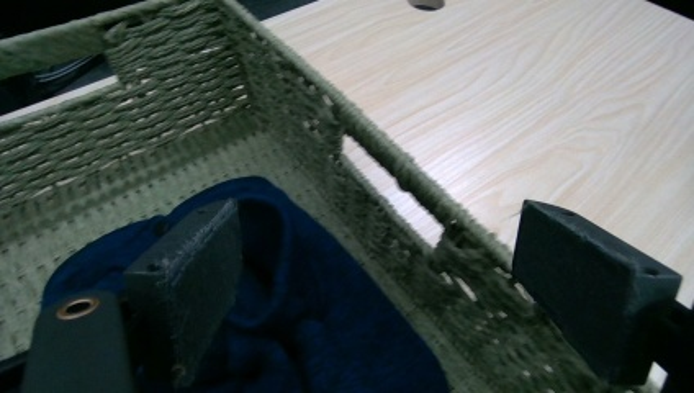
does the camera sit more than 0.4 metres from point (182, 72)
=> no
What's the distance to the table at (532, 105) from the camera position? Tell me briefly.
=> About 0.360 metres.
